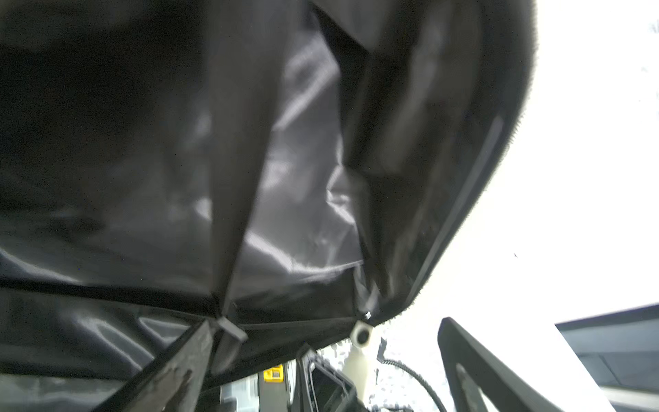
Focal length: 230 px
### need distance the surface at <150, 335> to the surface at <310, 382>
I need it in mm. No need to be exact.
194mm

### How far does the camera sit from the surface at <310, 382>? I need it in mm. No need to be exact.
241mm

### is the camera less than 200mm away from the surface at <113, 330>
No

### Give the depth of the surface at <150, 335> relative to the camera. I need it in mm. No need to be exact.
271mm

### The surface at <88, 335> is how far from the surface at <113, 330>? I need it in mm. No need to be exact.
18mm

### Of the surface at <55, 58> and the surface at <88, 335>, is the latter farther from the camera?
Yes

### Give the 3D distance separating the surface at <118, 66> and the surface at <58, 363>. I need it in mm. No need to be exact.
258mm

